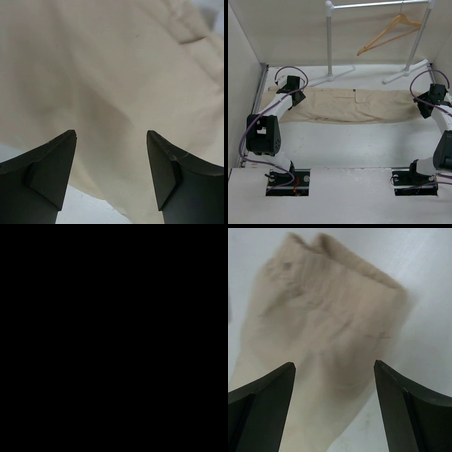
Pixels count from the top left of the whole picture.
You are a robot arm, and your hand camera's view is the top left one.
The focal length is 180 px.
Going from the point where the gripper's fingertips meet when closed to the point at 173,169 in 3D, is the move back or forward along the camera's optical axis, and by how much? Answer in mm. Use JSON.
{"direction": "back", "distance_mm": 69}

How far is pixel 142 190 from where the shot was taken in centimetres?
23.5

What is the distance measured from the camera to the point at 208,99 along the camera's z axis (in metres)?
0.23

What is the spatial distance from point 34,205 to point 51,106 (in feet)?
0.48

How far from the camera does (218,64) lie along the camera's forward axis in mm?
220

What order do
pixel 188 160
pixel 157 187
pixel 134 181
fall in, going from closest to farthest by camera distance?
pixel 188 160
pixel 157 187
pixel 134 181

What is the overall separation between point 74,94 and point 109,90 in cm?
4.1

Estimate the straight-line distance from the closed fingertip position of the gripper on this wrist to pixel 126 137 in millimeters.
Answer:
80

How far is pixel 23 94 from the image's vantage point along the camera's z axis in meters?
0.21

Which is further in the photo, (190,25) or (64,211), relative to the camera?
(64,211)

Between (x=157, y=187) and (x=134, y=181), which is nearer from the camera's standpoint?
(x=157, y=187)

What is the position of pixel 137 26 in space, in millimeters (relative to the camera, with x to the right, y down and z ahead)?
(29, -96, 205)

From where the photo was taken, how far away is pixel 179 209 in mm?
74

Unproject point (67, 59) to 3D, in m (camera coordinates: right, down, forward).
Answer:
(-0.049, -0.059, 0.205)

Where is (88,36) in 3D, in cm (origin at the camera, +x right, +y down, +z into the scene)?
(-2.6, -8.2, 20.3)

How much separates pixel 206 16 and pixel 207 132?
14.3 cm

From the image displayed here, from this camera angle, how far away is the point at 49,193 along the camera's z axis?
9.6cm

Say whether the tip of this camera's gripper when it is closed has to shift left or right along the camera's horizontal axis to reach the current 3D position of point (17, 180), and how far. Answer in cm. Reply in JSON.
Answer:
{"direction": "left", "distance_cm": 3.5}

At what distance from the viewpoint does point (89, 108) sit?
8.52 inches

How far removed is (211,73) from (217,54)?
0.96 inches

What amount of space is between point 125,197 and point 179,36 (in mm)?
210

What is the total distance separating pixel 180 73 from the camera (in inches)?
8.58

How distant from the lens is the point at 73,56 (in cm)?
20.5

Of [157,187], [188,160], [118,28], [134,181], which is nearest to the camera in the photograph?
[188,160]

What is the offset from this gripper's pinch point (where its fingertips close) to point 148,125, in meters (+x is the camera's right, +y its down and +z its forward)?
(0.045, -0.002, 0.077)

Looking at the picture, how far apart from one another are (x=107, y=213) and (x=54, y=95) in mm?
173
